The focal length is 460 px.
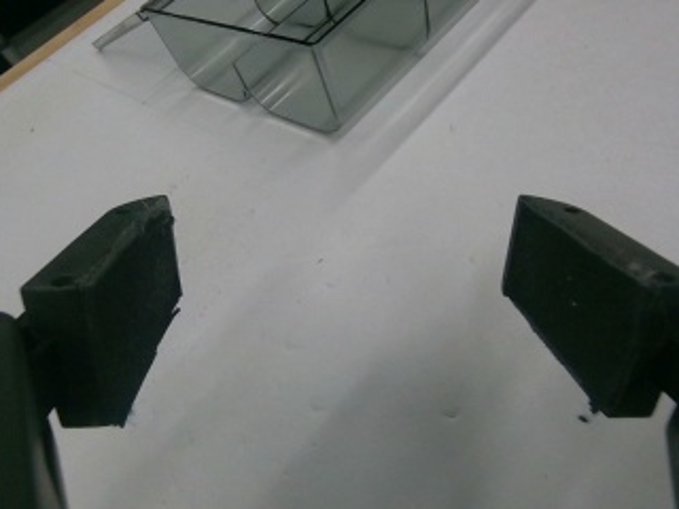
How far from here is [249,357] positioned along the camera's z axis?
0.143m

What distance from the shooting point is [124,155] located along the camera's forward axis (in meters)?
0.230

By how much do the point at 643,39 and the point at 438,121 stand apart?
0.272 feet

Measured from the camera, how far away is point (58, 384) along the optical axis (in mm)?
71

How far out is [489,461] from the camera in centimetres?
11.1

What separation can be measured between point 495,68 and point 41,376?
0.629 feet

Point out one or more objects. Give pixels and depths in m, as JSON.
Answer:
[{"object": "box", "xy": [293, 51], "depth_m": 0.163}]

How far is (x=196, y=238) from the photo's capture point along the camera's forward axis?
0.594ft

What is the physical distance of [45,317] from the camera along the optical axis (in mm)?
68

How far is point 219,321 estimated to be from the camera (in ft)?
0.507

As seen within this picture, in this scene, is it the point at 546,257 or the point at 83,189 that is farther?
the point at 83,189

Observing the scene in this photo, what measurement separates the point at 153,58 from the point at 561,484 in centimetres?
30.4

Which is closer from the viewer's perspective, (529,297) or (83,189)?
(529,297)

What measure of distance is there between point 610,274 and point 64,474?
0.507 feet

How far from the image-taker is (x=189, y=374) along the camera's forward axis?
14.6 centimetres

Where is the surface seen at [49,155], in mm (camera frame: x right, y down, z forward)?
(-164, -56, 252)

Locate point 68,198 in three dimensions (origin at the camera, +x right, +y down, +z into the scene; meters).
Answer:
(-0.134, -0.028, 0.221)
